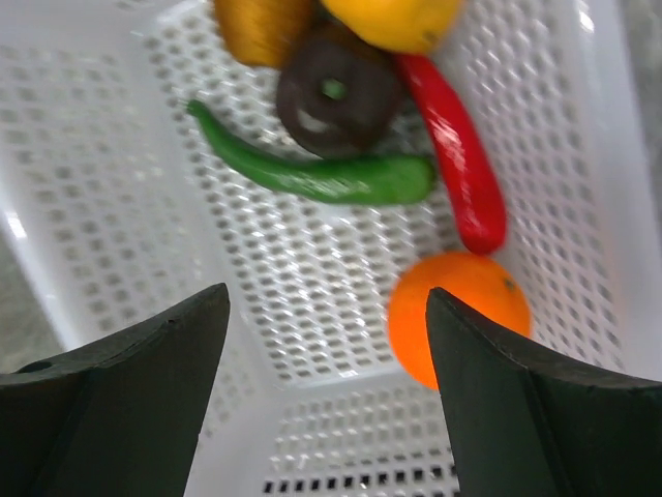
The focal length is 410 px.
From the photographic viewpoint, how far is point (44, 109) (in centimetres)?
21.1

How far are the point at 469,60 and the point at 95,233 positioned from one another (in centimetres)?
22.3

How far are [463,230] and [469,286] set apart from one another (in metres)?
0.038

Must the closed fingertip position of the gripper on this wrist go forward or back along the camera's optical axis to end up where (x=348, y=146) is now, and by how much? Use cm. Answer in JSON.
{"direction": "forward", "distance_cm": 5.0}

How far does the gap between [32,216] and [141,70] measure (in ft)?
0.397

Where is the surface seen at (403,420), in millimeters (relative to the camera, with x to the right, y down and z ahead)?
(41, 111, 257)

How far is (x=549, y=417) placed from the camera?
0.062m

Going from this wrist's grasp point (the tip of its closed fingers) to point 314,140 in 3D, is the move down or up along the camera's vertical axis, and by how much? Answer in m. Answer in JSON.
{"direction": "up", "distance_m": 0.070}

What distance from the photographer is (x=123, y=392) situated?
0.265 ft

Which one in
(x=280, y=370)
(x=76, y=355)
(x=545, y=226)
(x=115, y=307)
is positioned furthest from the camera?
(x=280, y=370)

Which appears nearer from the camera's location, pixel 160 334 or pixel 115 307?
pixel 160 334

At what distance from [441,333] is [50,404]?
101 mm

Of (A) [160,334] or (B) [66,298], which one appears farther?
(B) [66,298]

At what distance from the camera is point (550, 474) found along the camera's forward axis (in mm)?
65

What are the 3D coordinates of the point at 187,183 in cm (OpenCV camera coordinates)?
(-10.4, -4.3, 27.9)

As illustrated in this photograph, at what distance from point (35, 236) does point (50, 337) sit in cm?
20.9

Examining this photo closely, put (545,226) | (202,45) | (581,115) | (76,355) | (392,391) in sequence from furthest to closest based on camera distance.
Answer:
(392,391) → (202,45) → (545,226) → (581,115) → (76,355)

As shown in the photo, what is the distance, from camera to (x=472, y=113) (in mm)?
229

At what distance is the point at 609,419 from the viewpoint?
0.049 m

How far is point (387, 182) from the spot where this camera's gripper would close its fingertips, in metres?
0.094

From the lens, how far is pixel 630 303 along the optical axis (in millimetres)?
150

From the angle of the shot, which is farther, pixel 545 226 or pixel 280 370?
pixel 280 370

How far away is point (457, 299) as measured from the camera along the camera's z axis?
0.129 m

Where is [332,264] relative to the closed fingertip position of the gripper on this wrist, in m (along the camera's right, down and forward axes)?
(0.001, -0.006, 0.125)

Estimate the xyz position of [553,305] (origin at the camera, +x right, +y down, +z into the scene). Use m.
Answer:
(0.114, 0.032, 0.214)

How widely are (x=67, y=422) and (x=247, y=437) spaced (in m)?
0.238

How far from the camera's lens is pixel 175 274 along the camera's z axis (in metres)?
0.262
